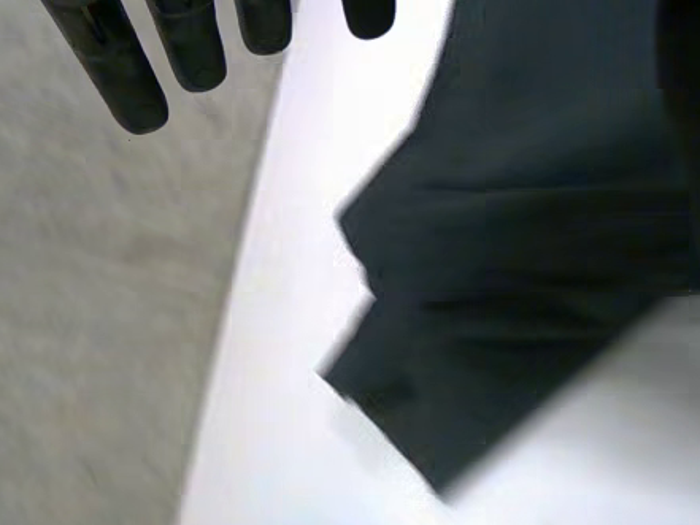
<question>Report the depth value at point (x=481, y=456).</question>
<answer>317 mm</answer>
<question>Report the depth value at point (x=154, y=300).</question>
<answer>701 mm</answer>
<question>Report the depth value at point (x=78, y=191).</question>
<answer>677 mm</answer>
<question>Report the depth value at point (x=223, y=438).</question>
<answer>627 mm</answer>
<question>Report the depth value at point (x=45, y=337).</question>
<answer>642 mm</answer>
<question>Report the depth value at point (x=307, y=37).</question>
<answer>759 mm</answer>
